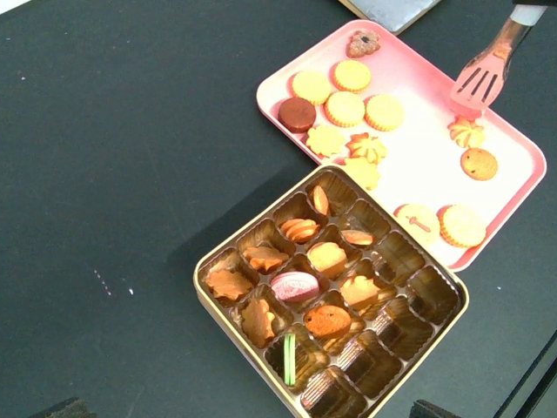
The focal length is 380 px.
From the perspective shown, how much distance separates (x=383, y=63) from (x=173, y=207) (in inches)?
12.99

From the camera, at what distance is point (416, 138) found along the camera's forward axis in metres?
0.46

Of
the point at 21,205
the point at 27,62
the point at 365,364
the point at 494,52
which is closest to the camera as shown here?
the point at 365,364

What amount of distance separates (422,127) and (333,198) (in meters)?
0.16

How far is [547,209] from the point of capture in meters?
0.45

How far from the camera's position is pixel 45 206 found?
371 mm

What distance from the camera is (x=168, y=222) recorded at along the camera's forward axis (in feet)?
1.26

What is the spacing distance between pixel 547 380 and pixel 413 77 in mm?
365

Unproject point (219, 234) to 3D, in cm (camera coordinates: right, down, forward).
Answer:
(-6.1, 2.6, 38.6)

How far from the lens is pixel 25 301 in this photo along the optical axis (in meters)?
0.33

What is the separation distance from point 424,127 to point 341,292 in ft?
0.81

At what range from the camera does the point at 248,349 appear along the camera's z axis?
0.966 feet

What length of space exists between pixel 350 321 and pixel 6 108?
438mm

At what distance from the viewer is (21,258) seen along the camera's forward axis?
348 mm

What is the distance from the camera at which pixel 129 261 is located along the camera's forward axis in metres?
0.36

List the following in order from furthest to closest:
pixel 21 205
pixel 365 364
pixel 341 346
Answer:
pixel 21 205, pixel 365 364, pixel 341 346

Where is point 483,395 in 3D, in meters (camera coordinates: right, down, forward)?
(0.189, 0.173, 0.362)

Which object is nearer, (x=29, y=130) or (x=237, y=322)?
(x=237, y=322)

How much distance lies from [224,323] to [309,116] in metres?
0.25

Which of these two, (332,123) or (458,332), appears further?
(332,123)

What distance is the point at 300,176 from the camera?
0.42 metres

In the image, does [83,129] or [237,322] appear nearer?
[237,322]

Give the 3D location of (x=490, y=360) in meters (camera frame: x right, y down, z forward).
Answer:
(0.202, 0.145, 0.376)
